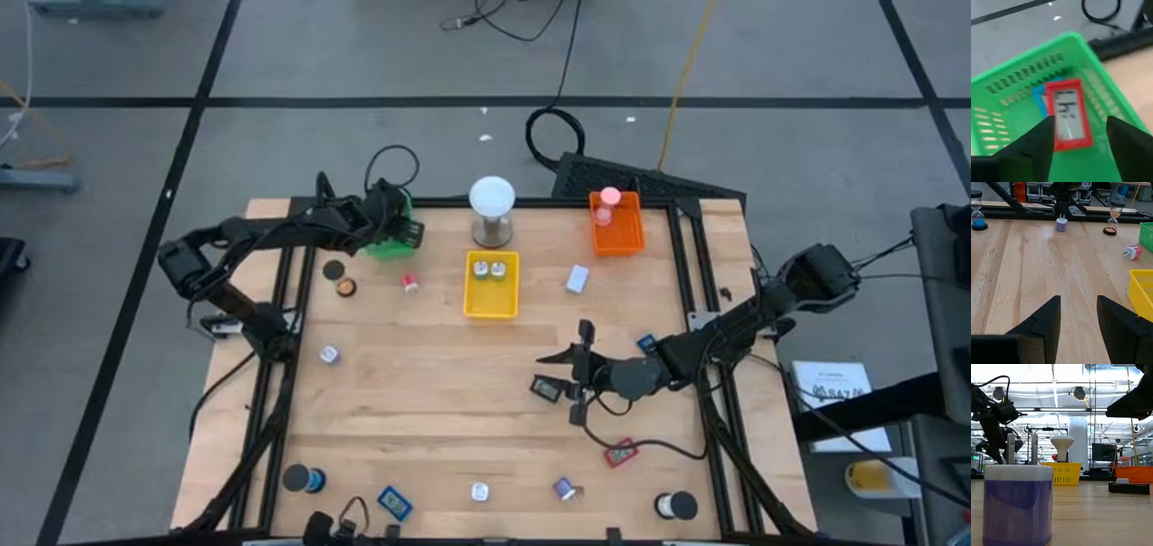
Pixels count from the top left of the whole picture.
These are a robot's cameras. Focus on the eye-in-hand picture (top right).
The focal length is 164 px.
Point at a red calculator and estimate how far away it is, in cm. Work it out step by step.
Location: (1069, 113)
Edge pixels: (1061, 81), (1074, 149)
Size in pixels = √((1074 - 1061)² + (149 - 81)²) = 69 px
Actual size ≈ 6.2 cm
Depth = focal length · actual size / size in pixels = 164 · 6.2 / 69 = 14.7 cm
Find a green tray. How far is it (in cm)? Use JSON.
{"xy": [983, 91], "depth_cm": 14.6}
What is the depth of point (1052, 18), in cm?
128.1
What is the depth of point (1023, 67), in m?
0.150
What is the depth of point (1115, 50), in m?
0.185
